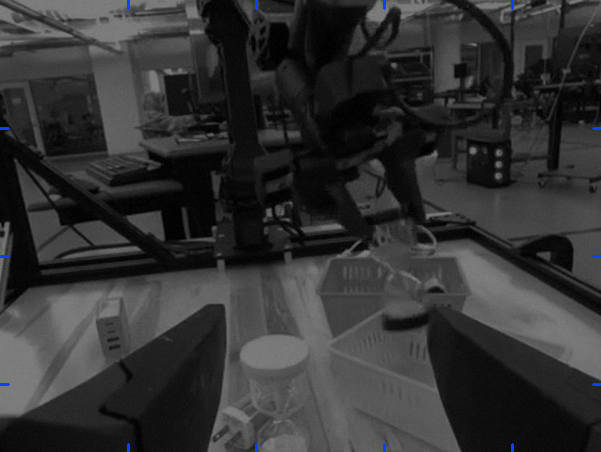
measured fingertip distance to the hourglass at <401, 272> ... 30.4 centimeters
